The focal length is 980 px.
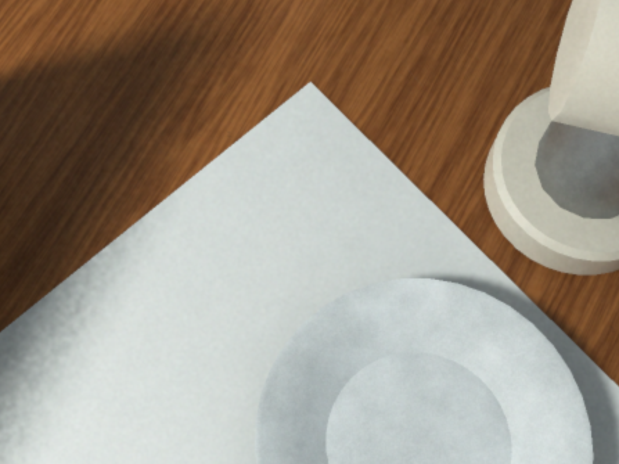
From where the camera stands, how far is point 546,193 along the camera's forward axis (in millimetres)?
570

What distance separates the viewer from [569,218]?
566mm

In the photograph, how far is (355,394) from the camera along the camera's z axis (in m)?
0.559

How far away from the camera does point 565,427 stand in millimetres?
544

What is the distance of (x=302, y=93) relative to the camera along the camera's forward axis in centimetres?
62.6

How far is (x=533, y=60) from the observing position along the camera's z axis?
0.638 m

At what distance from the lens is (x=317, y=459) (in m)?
0.544

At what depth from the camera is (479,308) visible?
0.563 m
